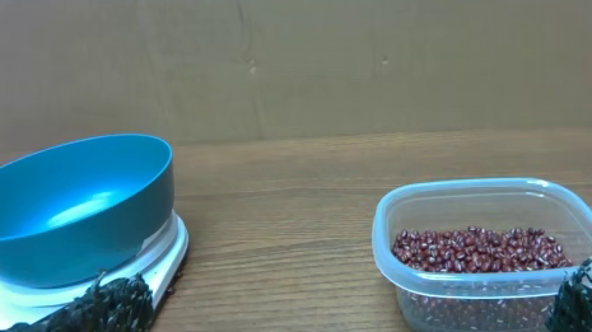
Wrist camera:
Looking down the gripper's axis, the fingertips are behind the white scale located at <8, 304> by 6.6 inches.
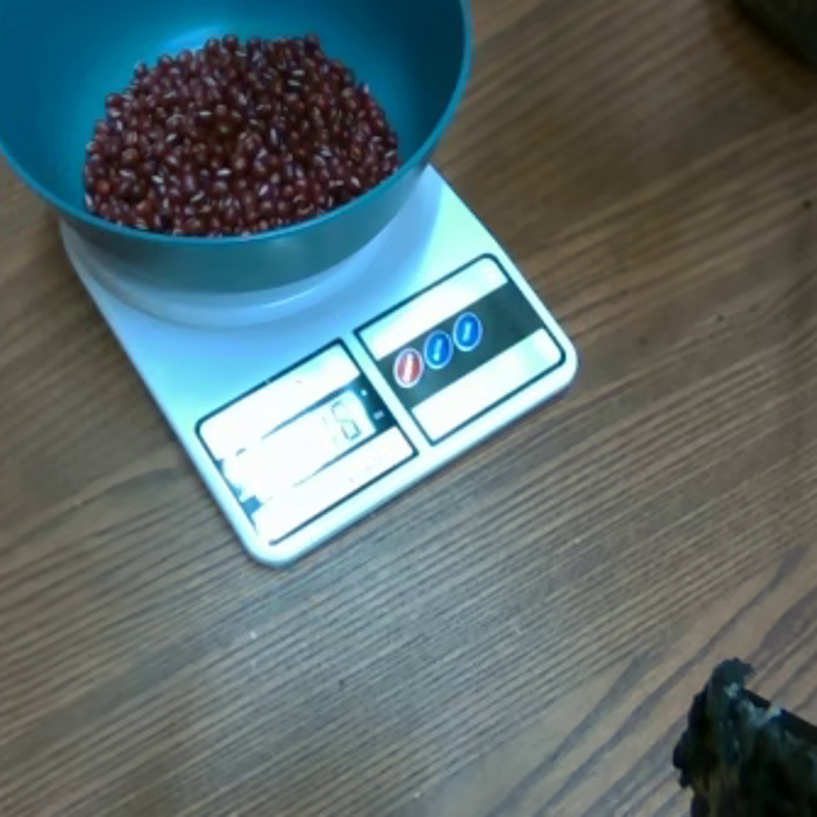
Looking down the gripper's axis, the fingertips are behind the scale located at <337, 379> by 8.6 inches.
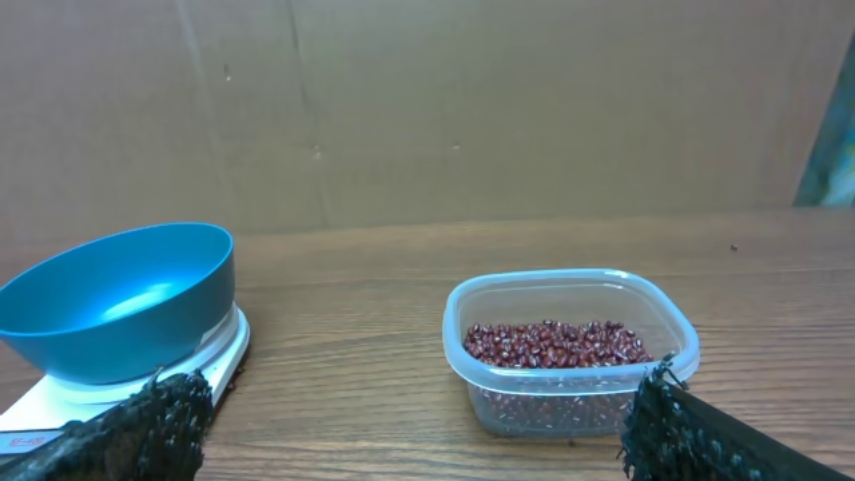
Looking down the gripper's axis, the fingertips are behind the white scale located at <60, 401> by 6.6 inches.
